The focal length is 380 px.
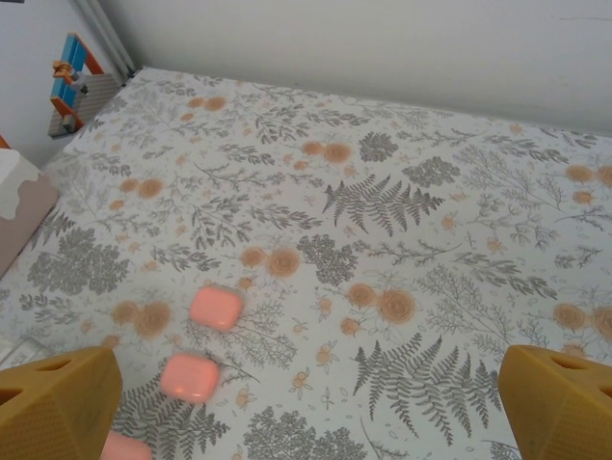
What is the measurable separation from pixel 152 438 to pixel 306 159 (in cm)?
40.1

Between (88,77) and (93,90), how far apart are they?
0.086ft

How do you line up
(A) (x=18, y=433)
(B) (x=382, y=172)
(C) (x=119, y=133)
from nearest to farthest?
(A) (x=18, y=433)
(B) (x=382, y=172)
(C) (x=119, y=133)

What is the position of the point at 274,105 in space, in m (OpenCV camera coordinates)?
(-0.055, -0.215, 0.653)

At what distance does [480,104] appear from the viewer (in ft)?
1.94

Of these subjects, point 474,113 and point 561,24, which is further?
point 474,113

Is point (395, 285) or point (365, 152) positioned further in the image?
point (365, 152)

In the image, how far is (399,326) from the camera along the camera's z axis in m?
0.41

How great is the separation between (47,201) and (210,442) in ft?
1.49

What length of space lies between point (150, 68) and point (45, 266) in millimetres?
465

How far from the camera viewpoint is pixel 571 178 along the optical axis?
480mm

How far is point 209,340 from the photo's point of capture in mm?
436

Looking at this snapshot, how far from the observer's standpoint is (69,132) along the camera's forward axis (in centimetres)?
77.0

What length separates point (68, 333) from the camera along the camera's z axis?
0.47 metres

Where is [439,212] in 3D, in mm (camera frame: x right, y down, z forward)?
(170, -22, 483)

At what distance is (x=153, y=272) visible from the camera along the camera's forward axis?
0.50 metres

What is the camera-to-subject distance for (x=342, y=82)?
670mm

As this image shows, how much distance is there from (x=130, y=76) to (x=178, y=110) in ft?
0.84

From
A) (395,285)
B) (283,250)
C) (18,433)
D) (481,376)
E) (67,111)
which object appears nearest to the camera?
(18,433)

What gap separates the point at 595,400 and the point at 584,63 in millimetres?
577

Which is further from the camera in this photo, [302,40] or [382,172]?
[302,40]

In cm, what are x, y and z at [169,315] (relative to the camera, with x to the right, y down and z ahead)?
(-16.7, 10.4, 46.2)

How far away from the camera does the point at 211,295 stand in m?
0.45
